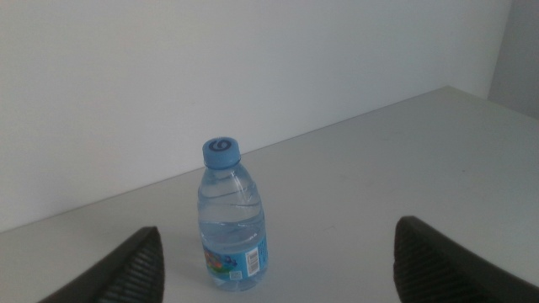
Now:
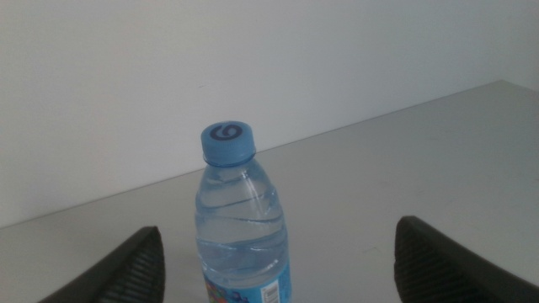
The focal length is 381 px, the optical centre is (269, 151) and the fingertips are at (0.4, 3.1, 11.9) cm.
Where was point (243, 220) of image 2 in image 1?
[232, 205]
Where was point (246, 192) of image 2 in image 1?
[234, 186]
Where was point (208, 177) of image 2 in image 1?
[207, 176]
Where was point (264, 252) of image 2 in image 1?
[247, 227]
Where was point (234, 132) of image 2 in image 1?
[225, 145]
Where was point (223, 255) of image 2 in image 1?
[218, 230]
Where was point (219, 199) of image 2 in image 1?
[215, 191]
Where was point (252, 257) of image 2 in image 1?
[238, 231]
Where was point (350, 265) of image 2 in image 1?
[314, 239]
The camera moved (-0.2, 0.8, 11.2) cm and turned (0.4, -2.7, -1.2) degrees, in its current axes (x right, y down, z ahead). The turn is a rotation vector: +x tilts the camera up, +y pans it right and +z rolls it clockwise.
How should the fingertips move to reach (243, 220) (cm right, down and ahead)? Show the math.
Same point in image 1: (232, 205)
Lens distortion: small
Without the rotation = (232, 205) rotated by (-0.4, 2.7, 1.2) degrees = (249, 207)
Disparity in y = 207 - 220 = -13 px
Pixels from centre = 207 - 151 = 56 px
Depth = (focal length * move down - pixels from centre * move ahead) / disparity = (381 * 0.8 - 56 * 11.2) / (-13) = (304.8 - 627.2) / (-13) = -322.4 / (-13) = 24.8 cm
Right of the camera = (x - centre x) * depth / focal length = (243 - 269) * 24.8 / 381 = -1.7 cm
Down from the camera = (y - centre y) * depth / focal length = (220 - 151) * 24.8 / 381 = 4.5 cm
From the fingertips = (right, down, depth) - fingertips = (-1.7, 4.5, 24.8) - (0.4, 3.1, 11.9) = (-2.1, 1.4, 12.9) cm
Between the fingers? no
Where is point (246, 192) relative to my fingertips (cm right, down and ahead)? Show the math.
Same point in image 1: (234, 186)
Lens distortion: small
Without the rotation = (234, 186) rotated by (-0.4, 2.7, 1.2) degrees = (251, 188)
Disparity in x = 251 - 246 = 5 px, too small to triangulate
Depth ~ 25.4 cm
Right of the camera = (x - centre x) * depth / focal length = (246 - 269) * 25.4 / 381 = -1.5 cm
Down from the camera = (y - centre y) * depth / focal length = (192 - 151) * 25.4 / 381 = 2.7 cm
From the fingertips = (right, down, depth) - fingertips = (-1.5, 2.7, 25.4) - (0.4, 3.1, 11.9) = (-1.9, -0.4, 13.5) cm
Between the fingers? no
